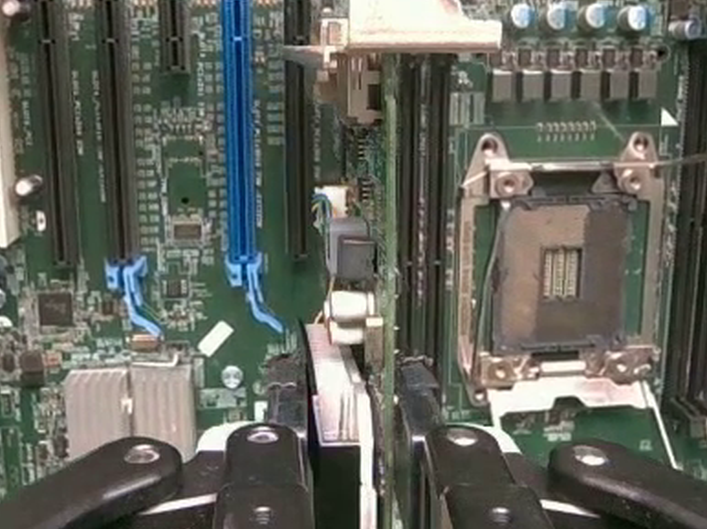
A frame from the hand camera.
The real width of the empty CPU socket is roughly 4.9 cm.
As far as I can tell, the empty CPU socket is 26.4 cm from the camera.
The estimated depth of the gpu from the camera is 13.6 cm.
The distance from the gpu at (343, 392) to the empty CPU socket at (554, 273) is 15.4 cm.
